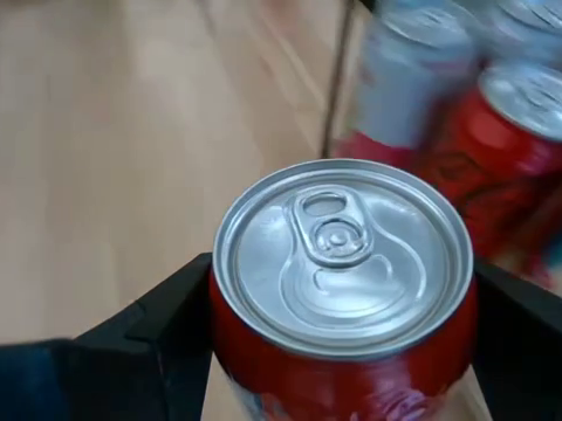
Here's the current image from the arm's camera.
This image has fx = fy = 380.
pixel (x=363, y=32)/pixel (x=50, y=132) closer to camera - Pixel (x=50, y=132)
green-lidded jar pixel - Not visible
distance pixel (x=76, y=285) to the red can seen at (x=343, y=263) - 10.1 in
